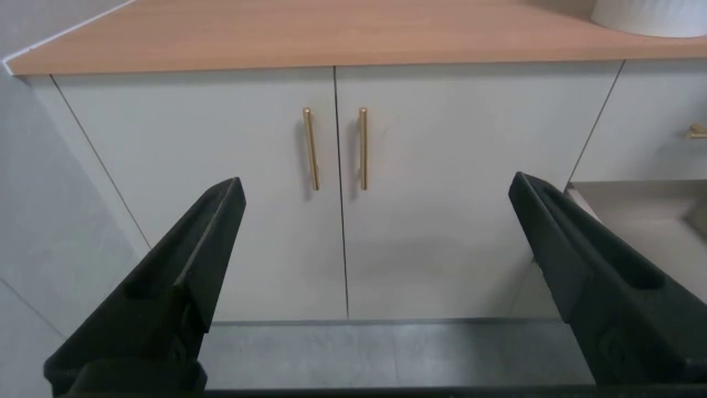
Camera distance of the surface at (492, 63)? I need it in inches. 19.6 inches
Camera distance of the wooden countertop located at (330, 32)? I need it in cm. 56.4 centimetres
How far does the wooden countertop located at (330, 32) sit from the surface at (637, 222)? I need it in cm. 79.7 centimetres
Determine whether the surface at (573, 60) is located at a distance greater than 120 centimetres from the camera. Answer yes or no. no
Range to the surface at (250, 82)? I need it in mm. 515 millimetres
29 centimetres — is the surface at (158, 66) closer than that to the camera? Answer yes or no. no
